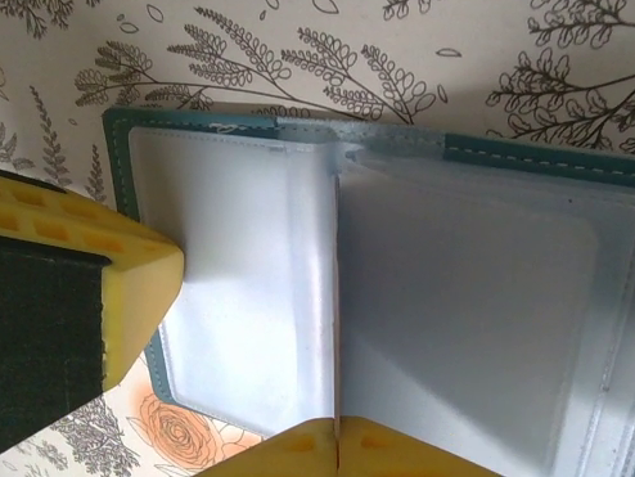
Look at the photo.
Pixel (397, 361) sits 5 inches from the camera.
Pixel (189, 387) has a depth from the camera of 7 inches.
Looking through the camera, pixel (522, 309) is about 4 inches away.
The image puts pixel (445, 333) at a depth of 5 inches.
